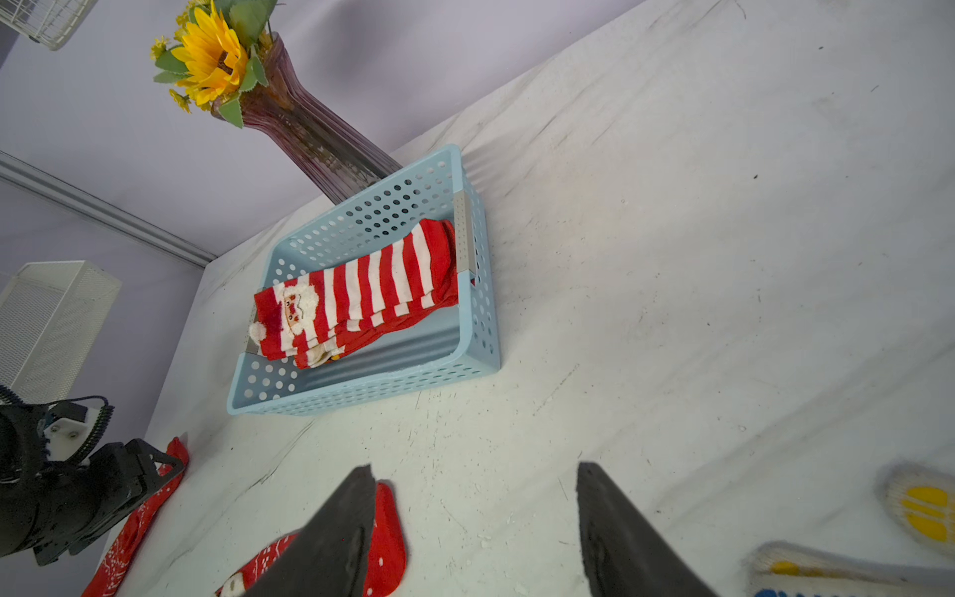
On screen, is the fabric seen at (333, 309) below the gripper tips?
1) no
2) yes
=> 1
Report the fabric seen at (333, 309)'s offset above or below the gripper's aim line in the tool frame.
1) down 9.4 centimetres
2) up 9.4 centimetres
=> 1
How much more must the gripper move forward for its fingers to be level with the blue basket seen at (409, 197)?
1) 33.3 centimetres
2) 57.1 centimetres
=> 1
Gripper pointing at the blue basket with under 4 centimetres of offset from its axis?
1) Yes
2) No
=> 2
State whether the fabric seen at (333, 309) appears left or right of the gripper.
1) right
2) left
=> 2
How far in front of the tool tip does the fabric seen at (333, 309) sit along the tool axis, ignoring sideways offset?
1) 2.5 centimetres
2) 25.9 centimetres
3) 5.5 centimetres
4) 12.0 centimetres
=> 2
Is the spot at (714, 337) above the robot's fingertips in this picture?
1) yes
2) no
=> 1
